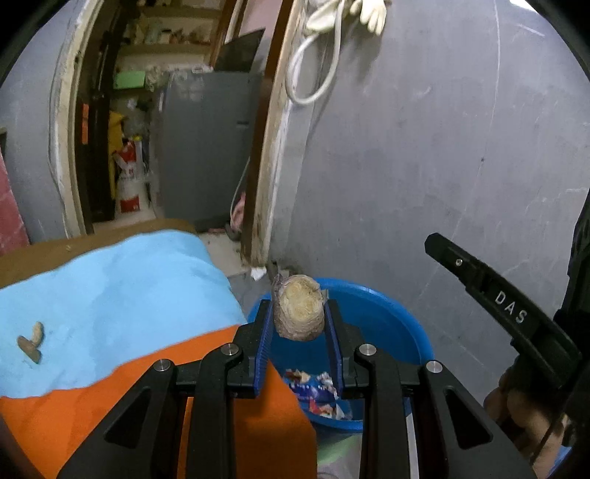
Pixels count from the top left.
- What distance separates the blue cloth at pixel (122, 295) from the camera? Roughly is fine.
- 0.15 meters
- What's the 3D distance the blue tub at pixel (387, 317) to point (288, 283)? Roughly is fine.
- 0.31 meters
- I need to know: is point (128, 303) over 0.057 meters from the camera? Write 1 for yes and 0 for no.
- 1
